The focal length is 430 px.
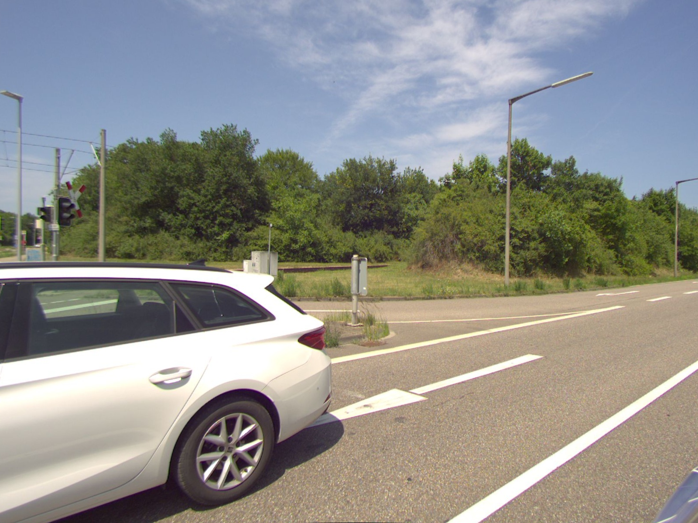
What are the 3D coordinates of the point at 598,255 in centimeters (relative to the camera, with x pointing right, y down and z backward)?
(1862, -41, -3186)

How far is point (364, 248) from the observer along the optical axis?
47830mm

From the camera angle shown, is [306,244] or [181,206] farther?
[306,244]

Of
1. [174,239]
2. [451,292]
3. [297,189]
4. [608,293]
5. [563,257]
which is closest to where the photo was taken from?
[451,292]

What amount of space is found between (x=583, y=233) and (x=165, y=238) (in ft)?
115

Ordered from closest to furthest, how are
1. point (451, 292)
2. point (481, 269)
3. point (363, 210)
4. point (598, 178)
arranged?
point (451, 292)
point (481, 269)
point (598, 178)
point (363, 210)

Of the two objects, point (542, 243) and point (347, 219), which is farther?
point (347, 219)

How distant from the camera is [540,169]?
109ft

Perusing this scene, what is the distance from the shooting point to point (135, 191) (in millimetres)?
42106

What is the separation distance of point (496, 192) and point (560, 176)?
5592 millimetres

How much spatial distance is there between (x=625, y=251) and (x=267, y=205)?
34.8m

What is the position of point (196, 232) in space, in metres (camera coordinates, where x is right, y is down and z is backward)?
(-14.36, -2.67, -41.10)

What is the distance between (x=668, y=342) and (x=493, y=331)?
303cm

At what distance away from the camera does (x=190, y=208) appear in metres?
41.7

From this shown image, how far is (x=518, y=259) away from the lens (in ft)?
85.6

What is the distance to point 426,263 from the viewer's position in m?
28.6

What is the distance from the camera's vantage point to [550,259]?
28.7 m

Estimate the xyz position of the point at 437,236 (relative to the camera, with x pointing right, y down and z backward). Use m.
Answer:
(5.68, -1.53, -27.54)

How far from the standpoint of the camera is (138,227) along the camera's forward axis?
134ft

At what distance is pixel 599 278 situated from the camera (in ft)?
87.4

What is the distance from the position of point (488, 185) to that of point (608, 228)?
36.0ft

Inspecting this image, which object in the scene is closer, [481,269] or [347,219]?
[481,269]

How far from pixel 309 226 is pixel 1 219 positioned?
953 inches
